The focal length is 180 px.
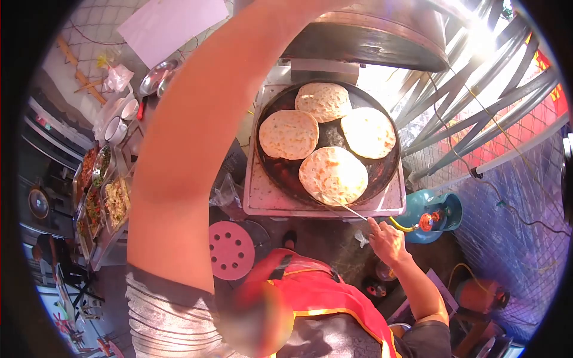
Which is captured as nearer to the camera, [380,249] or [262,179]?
[380,249]

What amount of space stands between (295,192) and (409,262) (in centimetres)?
41.4

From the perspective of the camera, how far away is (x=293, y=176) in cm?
64.0

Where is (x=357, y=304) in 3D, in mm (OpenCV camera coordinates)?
(88, 182, 218)

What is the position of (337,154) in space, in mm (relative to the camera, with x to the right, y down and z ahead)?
(144, -98, 662)

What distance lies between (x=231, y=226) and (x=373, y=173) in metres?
0.704

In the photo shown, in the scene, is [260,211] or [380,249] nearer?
[380,249]

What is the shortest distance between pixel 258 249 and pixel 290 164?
2.704ft

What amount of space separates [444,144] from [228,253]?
4.609 feet

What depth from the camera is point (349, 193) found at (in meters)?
0.606

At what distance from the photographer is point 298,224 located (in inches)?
49.95

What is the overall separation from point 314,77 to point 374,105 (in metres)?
0.306

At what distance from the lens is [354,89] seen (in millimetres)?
742

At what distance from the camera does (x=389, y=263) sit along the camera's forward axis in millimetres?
367

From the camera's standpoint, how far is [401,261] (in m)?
0.350

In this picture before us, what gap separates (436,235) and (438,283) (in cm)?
33.0

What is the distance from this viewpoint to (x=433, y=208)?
774 mm

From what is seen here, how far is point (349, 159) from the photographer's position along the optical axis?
65.4 centimetres

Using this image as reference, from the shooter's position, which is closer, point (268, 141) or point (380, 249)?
point (380, 249)

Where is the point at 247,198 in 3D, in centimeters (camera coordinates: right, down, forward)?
(-18.8, 6.1, 65.9)

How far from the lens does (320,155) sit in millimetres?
655
